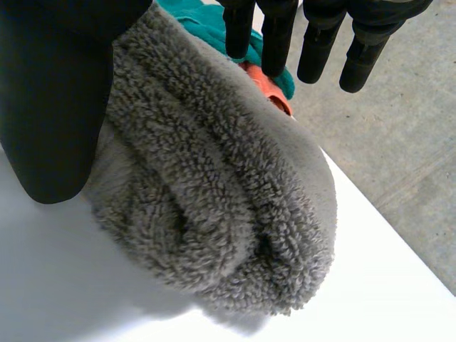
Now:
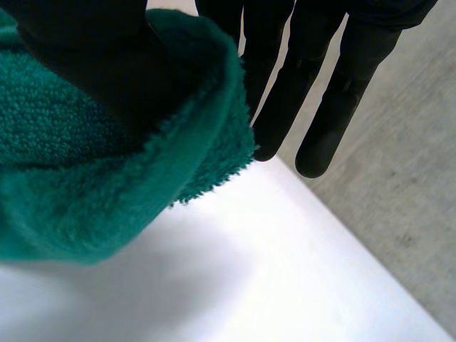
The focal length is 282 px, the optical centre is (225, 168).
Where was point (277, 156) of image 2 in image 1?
[340, 169]
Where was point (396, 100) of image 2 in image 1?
out of view
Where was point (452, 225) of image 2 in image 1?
out of view
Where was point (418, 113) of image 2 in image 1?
out of view
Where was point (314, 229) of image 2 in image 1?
[395, 251]
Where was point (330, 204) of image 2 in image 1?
[398, 226]
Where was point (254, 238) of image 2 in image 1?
[358, 253]
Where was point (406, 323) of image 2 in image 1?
out of view
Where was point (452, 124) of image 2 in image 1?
out of view
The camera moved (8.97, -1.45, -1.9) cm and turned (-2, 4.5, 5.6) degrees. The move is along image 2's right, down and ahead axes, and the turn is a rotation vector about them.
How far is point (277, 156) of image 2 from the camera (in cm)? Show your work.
Match in image 1: (340, 169)
Lens distortion: small
Corrected for the turn = (340, 169) rotated by (2, -4.5, -5.6) degrees = (314, 149)
Shift in x = 314 - 277 = 37 px
Pixels from centre = 314 - 225 = 89 px
Depth = (focal length · move right - pixels from centre · move ahead) / shift = (282 · 8.97 - 89 · (-1.9)) / 37 = (2529.54 - (-169.1)) / 37 = 2698.64 / 37 = 72.9 cm
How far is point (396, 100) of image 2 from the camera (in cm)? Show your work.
Match in image 1: out of view, so can't triangulate
Depth by eye ≈ 58.6 cm
